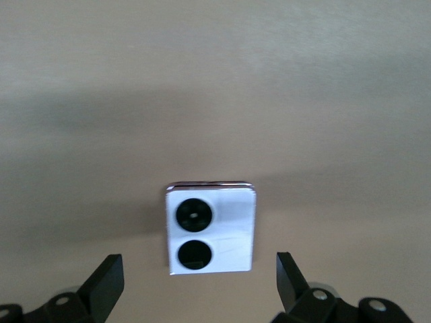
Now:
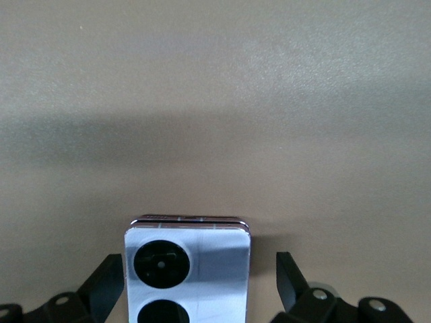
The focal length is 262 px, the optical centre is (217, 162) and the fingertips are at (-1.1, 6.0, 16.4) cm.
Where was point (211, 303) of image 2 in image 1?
[228, 241]
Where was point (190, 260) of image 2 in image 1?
[213, 211]
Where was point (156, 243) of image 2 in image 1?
[190, 201]
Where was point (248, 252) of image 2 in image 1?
[254, 204]
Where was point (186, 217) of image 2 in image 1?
[208, 182]
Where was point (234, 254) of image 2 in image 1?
[244, 206]
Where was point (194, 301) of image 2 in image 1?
[216, 240]
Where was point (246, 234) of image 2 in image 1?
[252, 192]
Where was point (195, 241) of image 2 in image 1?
[217, 198]
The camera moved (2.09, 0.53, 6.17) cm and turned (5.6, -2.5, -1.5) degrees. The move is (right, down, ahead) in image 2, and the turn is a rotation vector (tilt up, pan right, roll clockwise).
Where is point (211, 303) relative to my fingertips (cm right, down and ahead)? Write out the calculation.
In image 1: (228, 241)
Lens distortion: small
Without the rotation = (228, 241) rotated by (-5.6, 2.5, 1.5) degrees = (238, 271)
Disparity in y = 271 − 303 = -32 px
Pixels from centre = 271 − 162 = 109 px
Depth = (focal length × move down − pixels from centre × move ahead) / disparity = (262 × 0.53 − 109 × 6.17) / (-32) = (138.86 − 672.53) / (-32) = -533.67 / (-32) = 16.7 cm
Right of the camera = (x − centre x) × depth / focal length = (211 − 217) × 16.7 / 262 = -0.4 cm
Down from the camera = (y − centre y) × depth / focal length = (303 − 162) × 16.7 / 262 = 9.0 cm
From the fingertips = (right, down, depth) − fingertips = (-0.4, 9.0, 16.7) − (-1.1, 6.0, 16.4) = (0.7, 3.0, 0.3) cm
Between the fingers? no
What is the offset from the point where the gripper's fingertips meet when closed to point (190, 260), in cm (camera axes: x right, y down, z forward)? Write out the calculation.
In image 1: (213, 211)
Lens distortion: small
Without the rotation = (213, 211) rotated by (-5.6, 2.5, 1.5) degrees = (223, 238)
Disparity in x = 223 − 190 = 33 px
Pixels from centre = 223 − 217 = 6 px
Depth = (focal length × move right − pixels from centre × move ahead) / disparity = (262 × 2.09 − 6 × 6.17) / 33 = (547.58 − 37.02) / 33 = 510.56 / 33 = 15.5 cm
Right of the camera = (x − centre x) × depth / focal length = (190 − 217) × 15.5 / 262 = -1.6 cm
Down from the camera = (y − centre y) × depth / focal length = (260 − 162) × 15.5 / 262 = 5.8 cm
From the fingertips = (right, down, depth) − fingertips = (-1.6, 5.8, 15.5) − (-1.1, 6.0, 16.4) = (-0.5, -0.2, -0.9) cm
Between the fingers? yes
